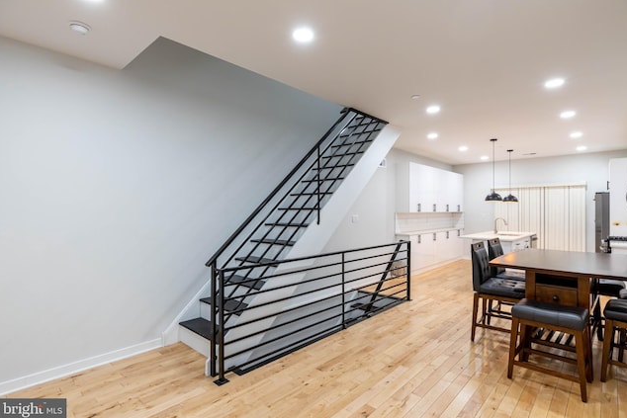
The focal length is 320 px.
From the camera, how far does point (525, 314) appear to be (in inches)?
101

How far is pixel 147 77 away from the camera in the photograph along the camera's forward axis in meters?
3.22

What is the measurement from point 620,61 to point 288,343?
4333 mm

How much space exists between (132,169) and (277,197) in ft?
6.13

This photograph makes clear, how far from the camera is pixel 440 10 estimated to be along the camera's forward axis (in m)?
2.10

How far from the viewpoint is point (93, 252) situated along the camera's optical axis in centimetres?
291

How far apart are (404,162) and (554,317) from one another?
482 centimetres

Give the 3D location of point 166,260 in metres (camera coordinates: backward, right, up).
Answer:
(-3.39, -1.54, -0.54)

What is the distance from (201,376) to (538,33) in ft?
12.3

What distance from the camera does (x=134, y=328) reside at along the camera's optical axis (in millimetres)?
3178

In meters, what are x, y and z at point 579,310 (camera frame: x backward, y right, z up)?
(-2.48, 2.04, -0.78)

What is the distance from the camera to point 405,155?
23.6 feet

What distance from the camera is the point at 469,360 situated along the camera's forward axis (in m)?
3.00

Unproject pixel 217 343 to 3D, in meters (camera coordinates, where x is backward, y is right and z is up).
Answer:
(-2.86, -0.85, -1.19)

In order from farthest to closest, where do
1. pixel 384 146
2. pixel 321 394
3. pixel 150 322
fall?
pixel 384 146, pixel 150 322, pixel 321 394

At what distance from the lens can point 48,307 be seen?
8.83ft

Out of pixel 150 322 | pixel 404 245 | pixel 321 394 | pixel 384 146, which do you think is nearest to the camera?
pixel 321 394

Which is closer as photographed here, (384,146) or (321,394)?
(321,394)

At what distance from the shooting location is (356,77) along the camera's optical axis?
3.20 meters

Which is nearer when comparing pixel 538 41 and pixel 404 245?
pixel 538 41

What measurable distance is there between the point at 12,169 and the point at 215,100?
1.96 metres

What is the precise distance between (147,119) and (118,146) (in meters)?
0.41

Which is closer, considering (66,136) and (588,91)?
(66,136)
